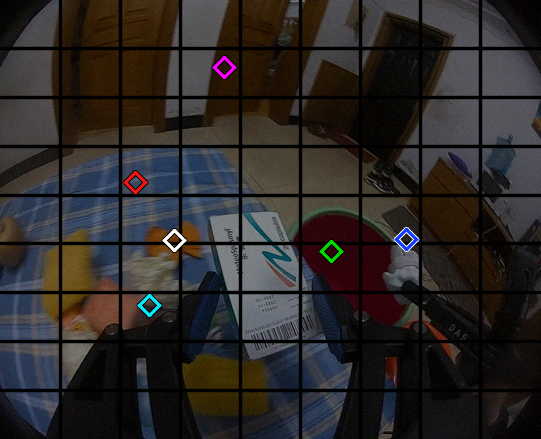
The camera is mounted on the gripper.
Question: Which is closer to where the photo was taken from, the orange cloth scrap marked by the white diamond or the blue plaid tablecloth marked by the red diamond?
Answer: orange cloth scrap

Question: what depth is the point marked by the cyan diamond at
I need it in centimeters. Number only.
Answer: 14.4

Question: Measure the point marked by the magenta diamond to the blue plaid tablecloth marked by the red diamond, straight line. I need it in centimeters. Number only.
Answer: 193.1

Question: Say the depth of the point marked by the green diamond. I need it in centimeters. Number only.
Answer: 43.5

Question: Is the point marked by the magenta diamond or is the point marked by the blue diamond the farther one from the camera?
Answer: point marked by the magenta diamond

